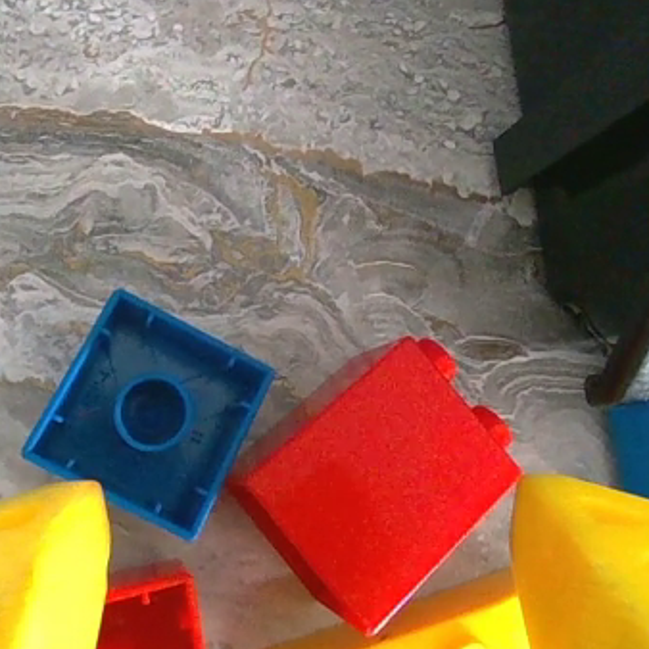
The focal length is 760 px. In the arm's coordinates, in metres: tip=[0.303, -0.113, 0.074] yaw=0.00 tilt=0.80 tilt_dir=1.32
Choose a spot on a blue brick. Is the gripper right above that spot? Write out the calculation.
Blue brick: at (146, 409)
Spot straight below the gripper: (261, 512)
Gap right in the picture ≈ -0.018 m
Gap up in the picture ≈ 0.017 m
Picture right, in the arm's axes = (cos(yaw), sin(yaw)) = (cos(0.00), sin(0.00)) = (1.000, 0.000)
Picture up, in the arm's axes = (-sin(yaw), cos(yaw)) = (0.000, 1.000)
Move = gap right × picture right + gap up × picture up = -0.018 × (1.000, 0.000) + 0.017 × (0.000, 1.000) = (-0.018, 0.017) m
Goal = tip + move = (0.303, -0.113) + (-0.018, 0.017) = (0.285, -0.096) m
Length of the move = √((-0.018)² + 0.017²) = 0.025 m
Lined up (within 0.02 m)? 0.025 ≥ 0.02, so no
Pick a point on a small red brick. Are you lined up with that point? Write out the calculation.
Small red brick: at (379, 477)
Spot straight below the gripper: (261, 512)
Gap right in the picture ≈ 0.020 m
Gap up in the picture ≈ 0.005 m
Picture right, in the arm's axes = (cos(yaw), sin(yaw)) = (cos(0.00), sin(0.00)) = (1.000, 0.000)
Picture up, in the arm's axes = (-sin(yaw), cos(yaw)) = (0.000, 1.000)
Move = gap right × picture right + gap up × picture up = 0.020 × (1.000, 0.000) + 0.005 × (0.000, 1.000) = (0.020, 0.005) m
Goal = tip + move = (0.303, -0.113) + (0.020, 0.005) = (0.323, -0.108) m
Length of the move = √(0.020² + 0.005²) = 0.021 m
Lined up (within 0.02 m)? 0.021 ≥ 0.02, so no
